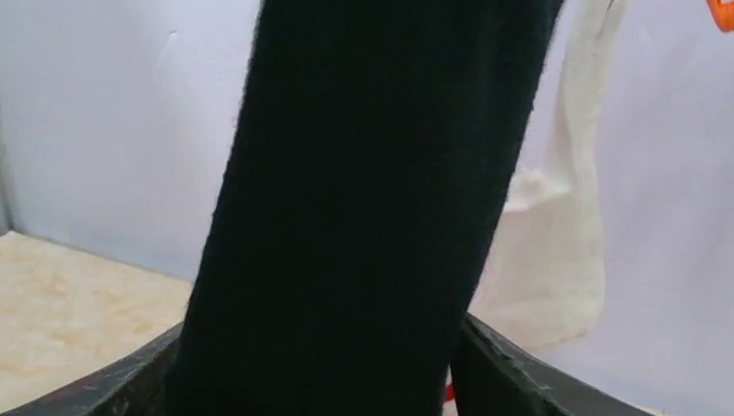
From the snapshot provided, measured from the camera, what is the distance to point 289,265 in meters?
0.09

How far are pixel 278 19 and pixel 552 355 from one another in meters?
0.49

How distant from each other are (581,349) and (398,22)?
48.4 cm

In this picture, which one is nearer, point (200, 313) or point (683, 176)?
point (200, 313)

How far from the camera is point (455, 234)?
95 millimetres

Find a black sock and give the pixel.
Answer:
(367, 195)

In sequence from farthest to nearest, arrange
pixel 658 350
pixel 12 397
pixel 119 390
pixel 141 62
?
pixel 141 62 → pixel 658 350 → pixel 12 397 → pixel 119 390

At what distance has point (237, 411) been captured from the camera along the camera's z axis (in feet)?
0.32

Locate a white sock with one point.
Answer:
(557, 234)

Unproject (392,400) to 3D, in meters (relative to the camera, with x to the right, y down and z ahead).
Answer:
(0.005, 0.036, 0.101)

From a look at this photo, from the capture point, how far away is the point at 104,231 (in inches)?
24.96

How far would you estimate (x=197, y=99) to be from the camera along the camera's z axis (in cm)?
54.3

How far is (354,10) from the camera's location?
0.09 m

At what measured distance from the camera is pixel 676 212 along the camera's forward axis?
445 mm

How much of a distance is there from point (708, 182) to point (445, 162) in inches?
16.62

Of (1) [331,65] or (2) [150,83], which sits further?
(2) [150,83]

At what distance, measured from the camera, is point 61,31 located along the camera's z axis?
1.842ft

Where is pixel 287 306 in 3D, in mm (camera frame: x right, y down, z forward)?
(-14, 17, 95)
